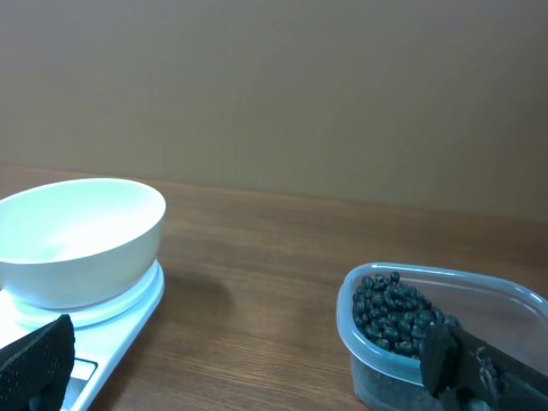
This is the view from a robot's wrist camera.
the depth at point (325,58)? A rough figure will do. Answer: Its depth is about 55 cm.
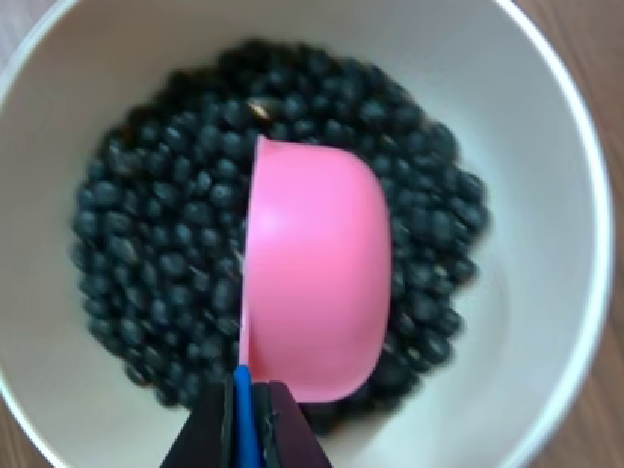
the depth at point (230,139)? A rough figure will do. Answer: Its depth is about 17 cm.
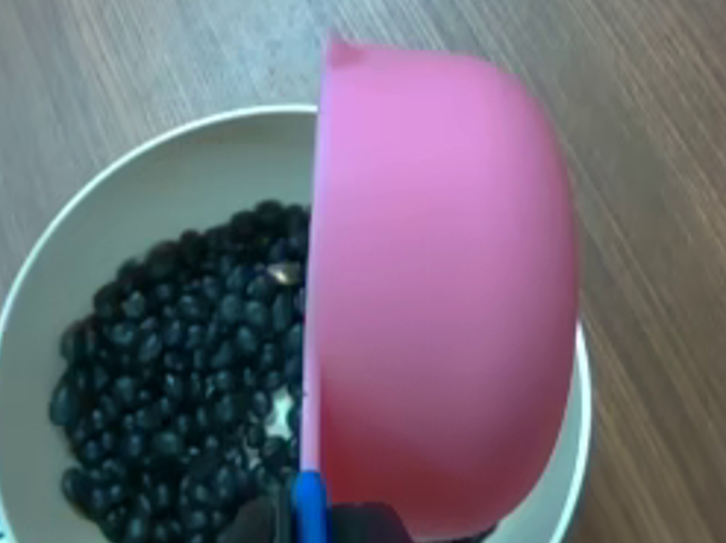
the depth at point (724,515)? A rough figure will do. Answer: Its depth is about 35 cm.
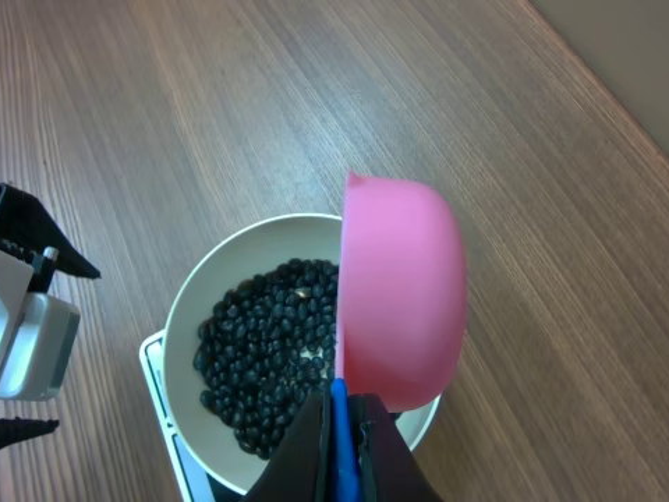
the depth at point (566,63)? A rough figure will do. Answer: Its depth is about 43 cm.
